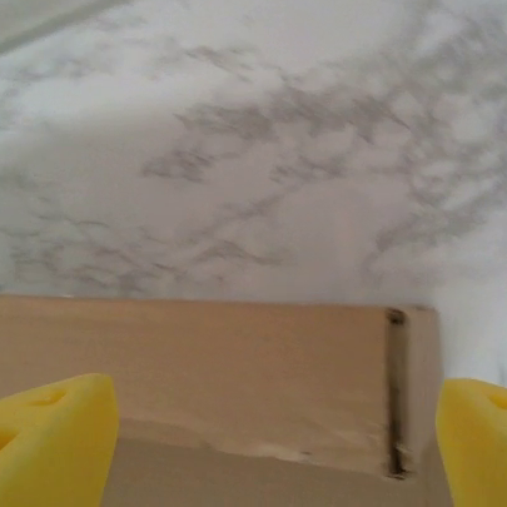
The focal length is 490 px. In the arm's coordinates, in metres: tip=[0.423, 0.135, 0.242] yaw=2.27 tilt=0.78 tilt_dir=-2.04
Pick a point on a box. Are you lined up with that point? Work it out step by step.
Box: at (253, 403)
Spot straight below the gripper: (350, 381)
Gap right in the picture ≈ -0.032 m
Gap up in the picture ≈ -0.007 m
Picture right, in the arm's axes = (cos(yaw), sin(yaw)) = (cos(2.27), sin(2.27)) = (-0.644, 0.765)
Picture up, in the arm's axes = (-sin(yaw), cos(yaw)) = (-0.765, -0.644)
Move = gap right · picture right + gap up · picture up = -0.032 · (-0.644, 0.765) + (-0.007) · (-0.765, -0.644) = (0.026, -0.020) m
Goal = tip + move = (0.423, 0.135) + (0.026, -0.020) = (0.449, 0.115) m
Distance to move = √(0.026² + (-0.020)²) = 0.033 m
Lined up (within 0.02 m)? 0.033 ≥ 0.02, so no
